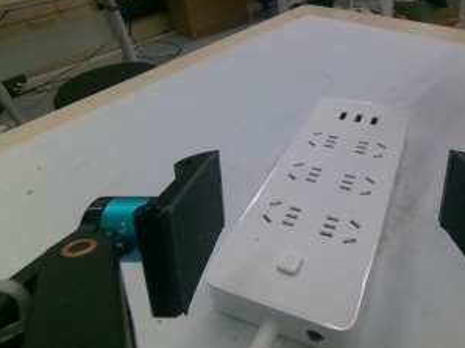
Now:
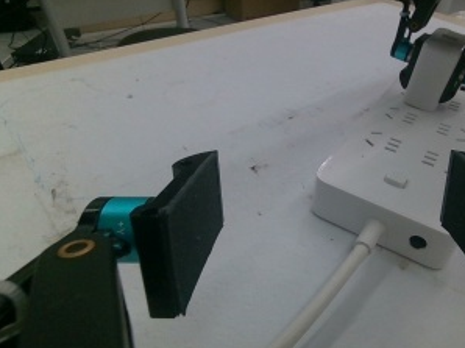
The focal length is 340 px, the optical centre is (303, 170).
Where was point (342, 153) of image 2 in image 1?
[235, 241]
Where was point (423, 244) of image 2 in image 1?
[320, 338]
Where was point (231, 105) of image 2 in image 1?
[140, 181]
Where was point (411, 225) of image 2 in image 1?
[303, 322]
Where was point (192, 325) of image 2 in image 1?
out of view
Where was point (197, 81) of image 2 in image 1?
[105, 157]
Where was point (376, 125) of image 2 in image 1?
[277, 193]
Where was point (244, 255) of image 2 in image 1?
out of view
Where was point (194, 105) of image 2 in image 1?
[99, 189]
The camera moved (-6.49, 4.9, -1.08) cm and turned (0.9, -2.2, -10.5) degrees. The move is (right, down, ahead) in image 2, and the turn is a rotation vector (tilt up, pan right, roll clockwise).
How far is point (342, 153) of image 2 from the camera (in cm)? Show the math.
In image 1: (235, 241)
Lens distortion: small
Without the rotation = (235, 241) rotated by (-0.9, 2.2, 10.5) degrees = (236, 234)
Shift in x = 236 - 342 = -106 px
Pixels from centre = 236 - 303 = -67 px
Depth = (focal length · move right - pixels from centre · move ahead) / shift = (340 · (-6.49) - (-67) · (-1.08)) / (-106) = (-2206.6 - 72.36) / (-106) = -2278.96 / (-106) = 21.5 cm
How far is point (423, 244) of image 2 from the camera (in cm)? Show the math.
In image 1: (320, 338)
Lens distortion: small
Without the rotation = (320, 338) rotated by (-0.9, 2.2, 10.5) degrees = (302, 346)
Shift in x = 302 - 423 = -121 px
Pixels from centre = 302 - 303 = -1 px
Depth = (focal length · move right - pixels from centre · move ahead) / shift = (340 · (-6.49) - (-1) · (-1.08)) / (-121) = (-2206.6 - 1.08) / (-121) = -2207.68 / (-121) = 18.2 cm
